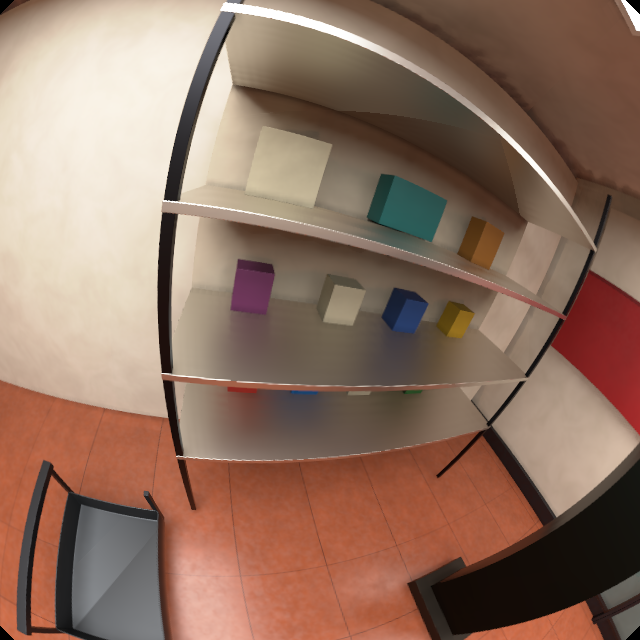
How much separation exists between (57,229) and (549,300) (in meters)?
4.51

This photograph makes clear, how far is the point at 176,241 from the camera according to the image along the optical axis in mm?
1325

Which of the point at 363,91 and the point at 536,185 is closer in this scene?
the point at 363,91

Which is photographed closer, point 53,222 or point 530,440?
point 53,222

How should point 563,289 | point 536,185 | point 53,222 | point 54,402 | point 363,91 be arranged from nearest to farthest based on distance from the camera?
point 363,91 → point 536,185 → point 53,222 → point 54,402 → point 563,289

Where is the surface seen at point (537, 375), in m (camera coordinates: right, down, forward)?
(2.556, 0.652, 2.359)

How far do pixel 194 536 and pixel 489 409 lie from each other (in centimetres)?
355.8

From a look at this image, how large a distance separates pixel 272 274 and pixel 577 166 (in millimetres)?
3417

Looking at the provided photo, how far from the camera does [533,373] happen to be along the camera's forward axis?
2.42 metres

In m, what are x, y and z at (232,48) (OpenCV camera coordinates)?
(-0.275, -0.854, 0.492)

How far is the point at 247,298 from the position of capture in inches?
48.57

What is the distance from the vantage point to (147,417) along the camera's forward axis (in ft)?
6.29

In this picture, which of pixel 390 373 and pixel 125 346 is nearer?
pixel 390 373

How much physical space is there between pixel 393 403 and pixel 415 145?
5.559 ft

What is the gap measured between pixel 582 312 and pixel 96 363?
4.54m

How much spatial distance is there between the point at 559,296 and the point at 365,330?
260.5 centimetres

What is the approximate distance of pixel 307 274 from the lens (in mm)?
1465

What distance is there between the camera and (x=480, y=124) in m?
0.60

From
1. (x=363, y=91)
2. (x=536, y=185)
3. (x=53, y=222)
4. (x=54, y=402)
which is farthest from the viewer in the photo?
(x=54, y=402)

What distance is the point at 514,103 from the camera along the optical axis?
1216 millimetres

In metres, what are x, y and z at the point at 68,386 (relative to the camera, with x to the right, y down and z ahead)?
(-2.227, 0.589, 1.563)

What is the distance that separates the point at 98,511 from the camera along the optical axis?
997mm

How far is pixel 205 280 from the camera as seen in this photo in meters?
1.33
